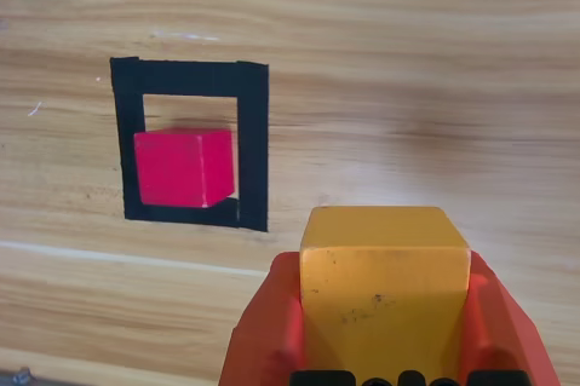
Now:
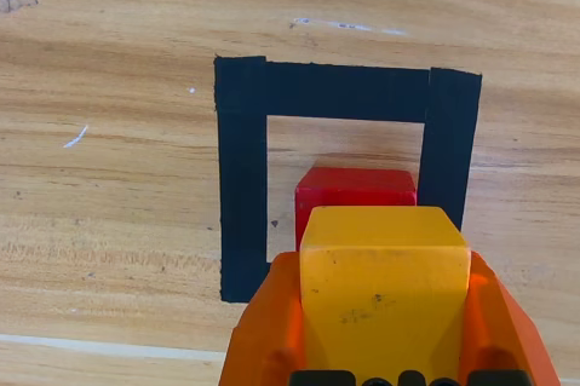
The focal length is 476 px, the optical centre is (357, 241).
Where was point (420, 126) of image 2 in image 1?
[234, 99]
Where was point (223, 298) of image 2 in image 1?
[126, 216]
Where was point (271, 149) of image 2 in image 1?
[147, 116]
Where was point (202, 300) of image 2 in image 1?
[114, 218]
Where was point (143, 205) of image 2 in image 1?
[75, 153]
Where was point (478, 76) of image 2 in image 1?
[266, 66]
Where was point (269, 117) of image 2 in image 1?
[144, 95]
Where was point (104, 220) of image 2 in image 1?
[53, 163]
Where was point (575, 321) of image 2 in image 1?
hidden
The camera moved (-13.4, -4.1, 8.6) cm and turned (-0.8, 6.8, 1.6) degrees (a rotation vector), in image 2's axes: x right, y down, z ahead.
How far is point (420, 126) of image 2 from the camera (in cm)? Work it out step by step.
Same point in image 1: (234, 99)
Lens distortion: small
Corrected for the turn = (234, 99) rotated by (0.8, -6.8, -1.6) degrees = (167, 90)
Parallax in x = 167 − 420 = -253 px
Pixels from centre = 167 − 357 = -190 px
Depth = (focal length × move right − pixels from centre × move ahead) / parallax = (476 × (-13.4) − (-190) × 8.6) / (-253) = (-6378.4 − (-1634)) / (-253) = -4744.4 / (-253) = 18.8 cm
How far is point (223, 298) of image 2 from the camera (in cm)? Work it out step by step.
Same point in image 1: (126, 216)
Lens distortion: small
Corrected for the turn = (126, 216) rotated by (0.8, -6.8, -1.6) degrees = (51, 215)
Parallax in x = 51 − 223 = -172 px
Pixels from centre = 51 − 357 = -306 px
Depth = (focal length × move right − pixels from centre × move ahead) / parallax = (476 × (-13.4) − (-306) × 8.6) / (-172) = (-6378.4 − (-2631.6)) / (-172) = -3746.8 / (-172) = 21.8 cm
